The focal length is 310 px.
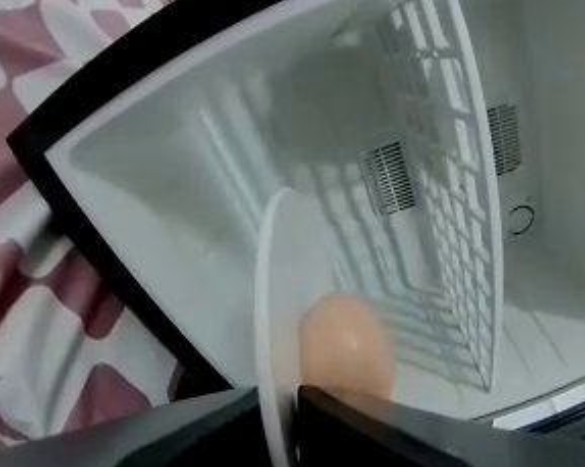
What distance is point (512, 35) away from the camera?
0.255m

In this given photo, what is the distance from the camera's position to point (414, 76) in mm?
202

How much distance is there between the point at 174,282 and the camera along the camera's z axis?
203 mm

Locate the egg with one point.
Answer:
(345, 343)

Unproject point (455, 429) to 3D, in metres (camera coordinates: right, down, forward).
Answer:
(0.041, 0.049, 0.064)

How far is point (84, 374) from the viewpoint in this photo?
15.9 cm

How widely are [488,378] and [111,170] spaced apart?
1.222 feet

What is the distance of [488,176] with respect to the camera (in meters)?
0.150

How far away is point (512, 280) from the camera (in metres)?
0.354

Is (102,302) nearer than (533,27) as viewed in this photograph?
Yes

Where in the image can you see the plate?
(276, 378)

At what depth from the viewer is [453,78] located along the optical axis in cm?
14.7

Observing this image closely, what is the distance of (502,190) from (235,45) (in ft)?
1.227

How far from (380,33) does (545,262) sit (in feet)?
1.160

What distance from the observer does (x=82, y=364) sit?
16.1 centimetres

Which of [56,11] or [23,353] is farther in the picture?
[56,11]

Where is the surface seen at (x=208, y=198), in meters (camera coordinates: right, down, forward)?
(-0.077, -0.032, 0.279)

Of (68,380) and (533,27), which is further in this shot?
(533,27)

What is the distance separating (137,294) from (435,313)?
0.351 meters
